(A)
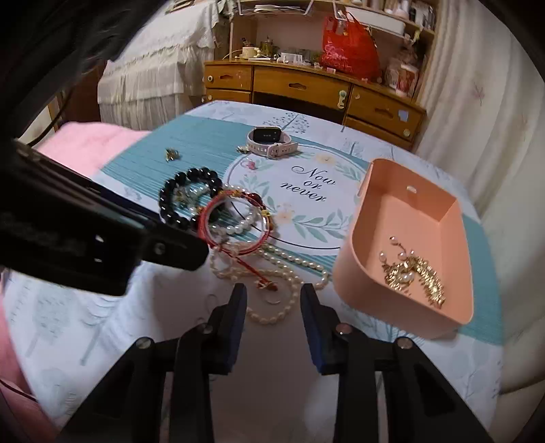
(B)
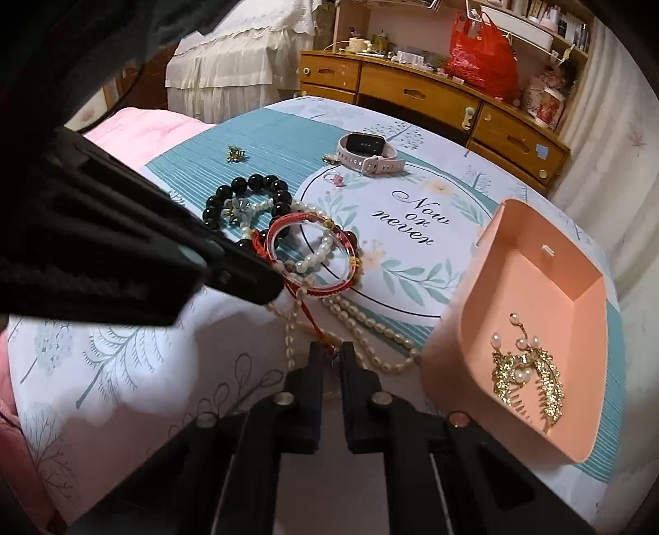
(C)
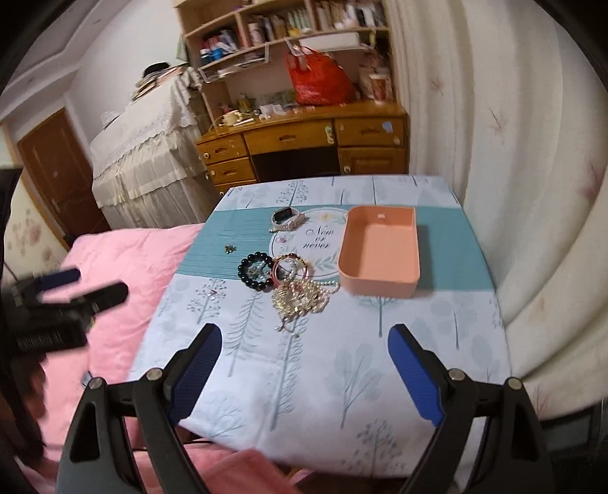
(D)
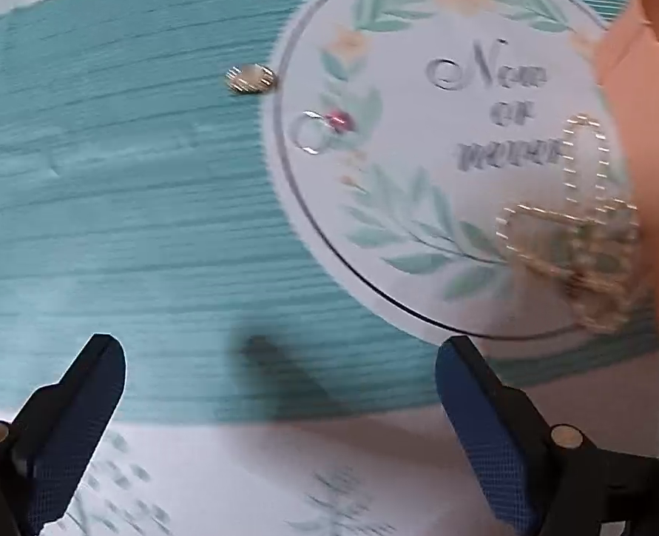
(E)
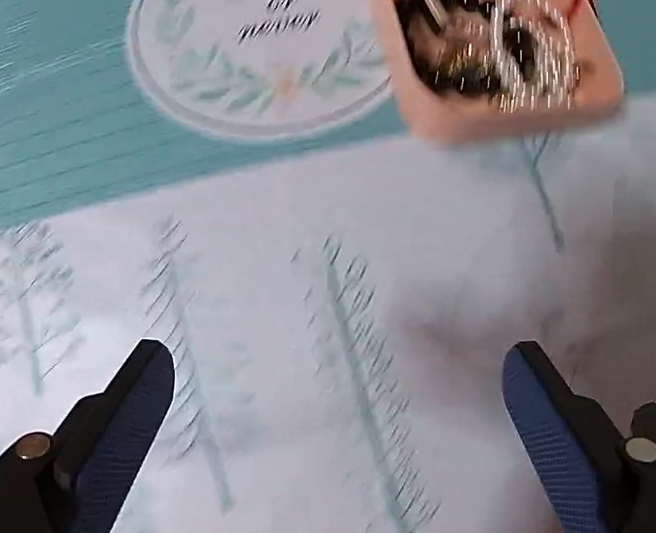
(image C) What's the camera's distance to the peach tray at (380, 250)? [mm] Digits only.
414
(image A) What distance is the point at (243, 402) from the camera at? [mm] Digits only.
103
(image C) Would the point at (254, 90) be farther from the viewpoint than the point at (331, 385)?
yes
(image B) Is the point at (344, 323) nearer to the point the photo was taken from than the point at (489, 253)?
yes
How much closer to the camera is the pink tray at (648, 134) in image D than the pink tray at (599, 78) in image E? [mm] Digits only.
91
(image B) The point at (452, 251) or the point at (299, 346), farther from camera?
point at (452, 251)
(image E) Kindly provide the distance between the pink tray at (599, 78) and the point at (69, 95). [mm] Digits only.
339
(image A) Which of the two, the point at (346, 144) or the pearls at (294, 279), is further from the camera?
point at (346, 144)
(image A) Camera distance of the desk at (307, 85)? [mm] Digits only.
779
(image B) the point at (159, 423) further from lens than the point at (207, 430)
yes
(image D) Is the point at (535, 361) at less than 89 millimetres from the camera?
no
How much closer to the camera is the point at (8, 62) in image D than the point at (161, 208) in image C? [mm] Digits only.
1311
